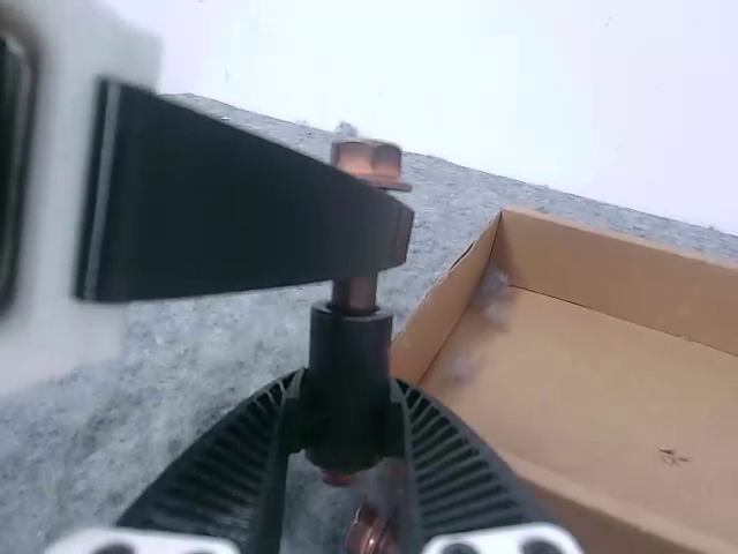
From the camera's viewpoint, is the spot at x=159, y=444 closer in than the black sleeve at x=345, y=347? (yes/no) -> No.
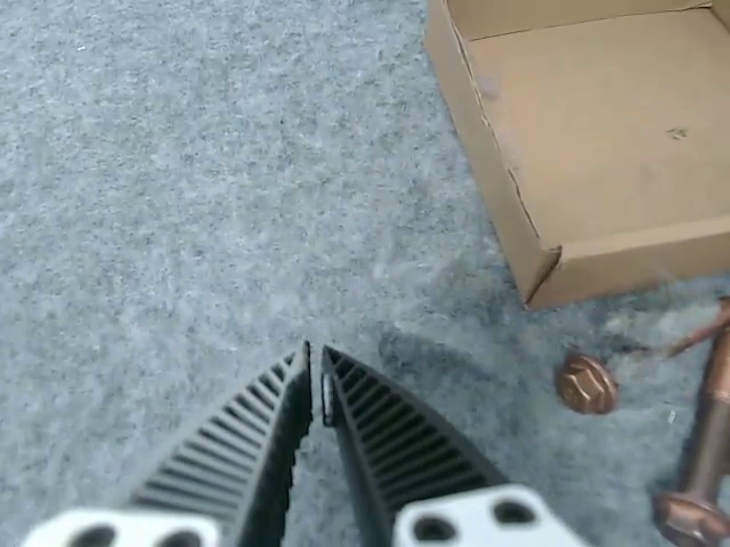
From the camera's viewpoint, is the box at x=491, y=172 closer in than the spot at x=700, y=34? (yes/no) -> Yes.
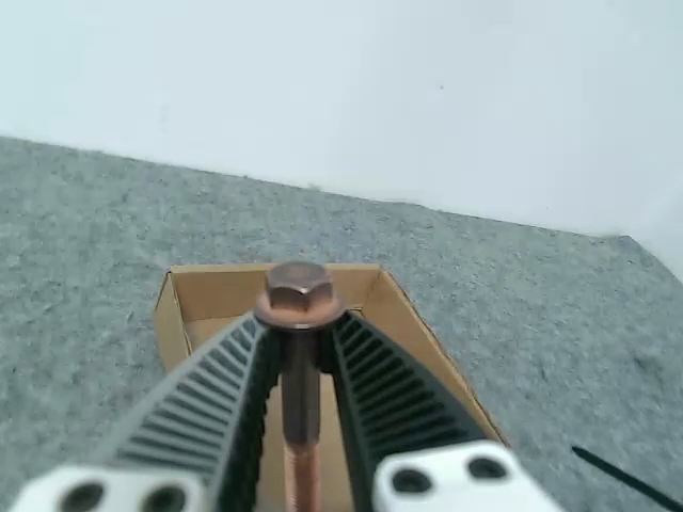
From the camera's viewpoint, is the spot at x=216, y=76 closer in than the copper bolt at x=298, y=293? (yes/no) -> No.
